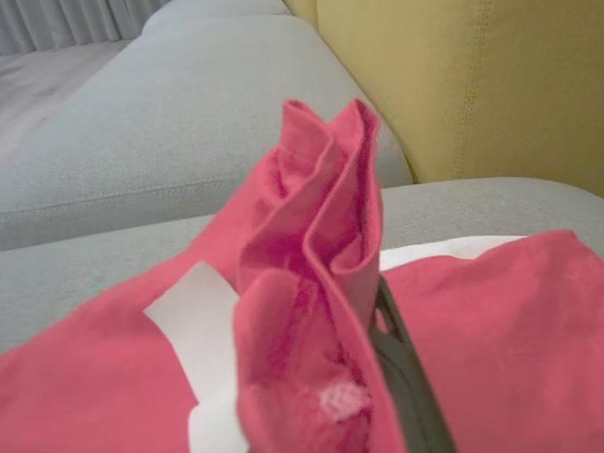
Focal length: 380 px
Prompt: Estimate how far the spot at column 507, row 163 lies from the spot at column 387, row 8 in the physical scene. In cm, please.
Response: 30.3 cm

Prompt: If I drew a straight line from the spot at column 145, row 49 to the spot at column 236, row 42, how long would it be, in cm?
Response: 20.8 cm

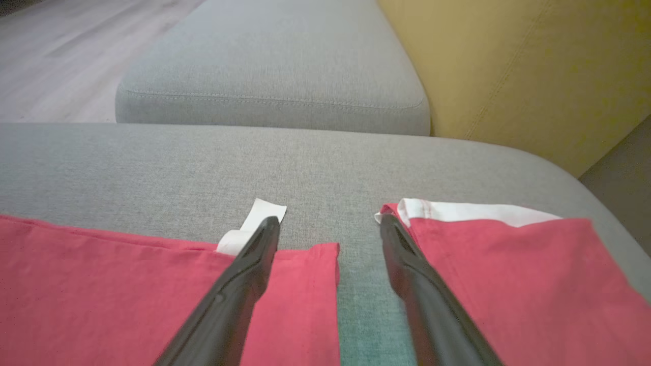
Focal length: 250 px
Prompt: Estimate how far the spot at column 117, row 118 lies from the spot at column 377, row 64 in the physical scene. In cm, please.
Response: 46.0 cm

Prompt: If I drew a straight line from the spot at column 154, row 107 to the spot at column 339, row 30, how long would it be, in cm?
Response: 39.5 cm

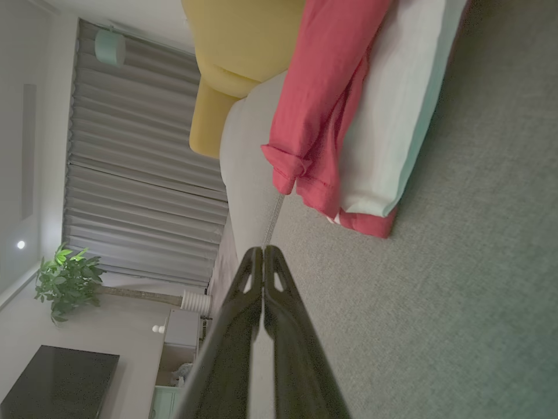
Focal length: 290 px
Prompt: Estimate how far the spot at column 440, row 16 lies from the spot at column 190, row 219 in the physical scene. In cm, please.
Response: 387.4 cm

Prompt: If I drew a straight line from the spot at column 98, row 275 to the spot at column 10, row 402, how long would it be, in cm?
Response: 133.3 cm

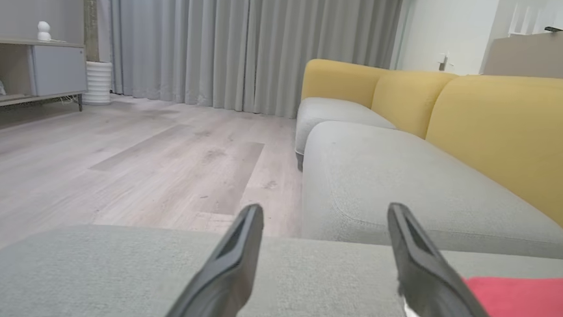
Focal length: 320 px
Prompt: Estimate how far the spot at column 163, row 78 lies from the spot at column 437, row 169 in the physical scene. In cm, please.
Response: 336.9 cm

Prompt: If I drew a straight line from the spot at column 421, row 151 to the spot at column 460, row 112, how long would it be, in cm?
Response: 35.6 cm

